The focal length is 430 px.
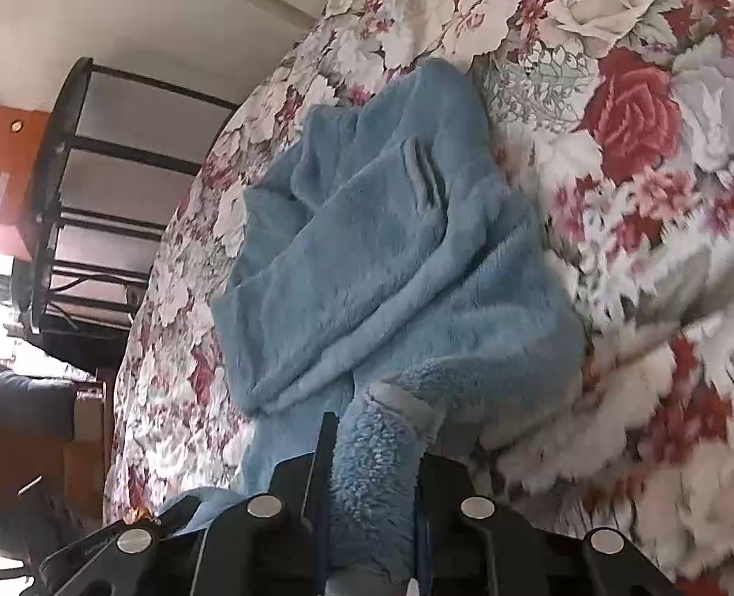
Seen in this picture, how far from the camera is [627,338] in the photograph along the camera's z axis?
152mm

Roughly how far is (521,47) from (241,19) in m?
0.77

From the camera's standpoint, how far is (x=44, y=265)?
0.90 m

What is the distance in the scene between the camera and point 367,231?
0.30 metres

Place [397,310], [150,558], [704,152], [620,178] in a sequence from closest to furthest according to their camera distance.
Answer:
[150,558]
[704,152]
[620,178]
[397,310]

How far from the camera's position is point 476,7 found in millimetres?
268

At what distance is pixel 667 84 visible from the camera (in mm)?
147

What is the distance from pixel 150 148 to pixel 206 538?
120.2cm

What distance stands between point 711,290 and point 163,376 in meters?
0.70

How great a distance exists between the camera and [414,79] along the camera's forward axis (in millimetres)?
291

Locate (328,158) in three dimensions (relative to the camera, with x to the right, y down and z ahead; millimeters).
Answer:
(-35, -127, 370)

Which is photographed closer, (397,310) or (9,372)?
(397,310)

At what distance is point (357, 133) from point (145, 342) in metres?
0.62

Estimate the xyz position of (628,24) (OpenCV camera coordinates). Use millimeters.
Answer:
(144, -154, 166)

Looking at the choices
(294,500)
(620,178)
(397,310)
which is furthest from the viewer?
(397,310)

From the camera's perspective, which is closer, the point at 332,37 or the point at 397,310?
the point at 397,310

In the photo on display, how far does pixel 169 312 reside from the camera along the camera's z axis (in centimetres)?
63.9

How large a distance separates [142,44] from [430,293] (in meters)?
0.94

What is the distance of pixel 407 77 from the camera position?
0.30 m

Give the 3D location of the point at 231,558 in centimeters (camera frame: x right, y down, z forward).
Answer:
(-2.4, 4.5, 6.1)

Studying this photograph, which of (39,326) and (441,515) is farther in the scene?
(39,326)

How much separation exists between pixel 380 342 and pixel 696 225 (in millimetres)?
208

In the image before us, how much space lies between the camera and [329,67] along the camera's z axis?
384 millimetres
